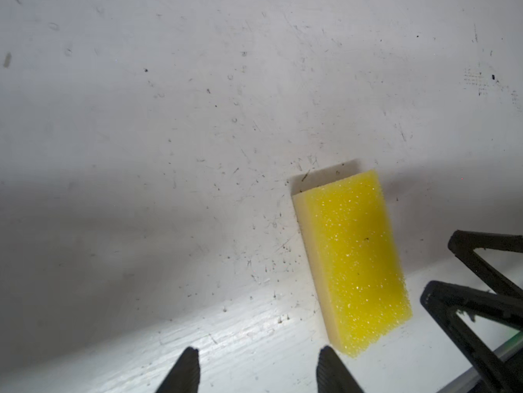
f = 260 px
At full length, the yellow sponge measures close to 11.4 cm.
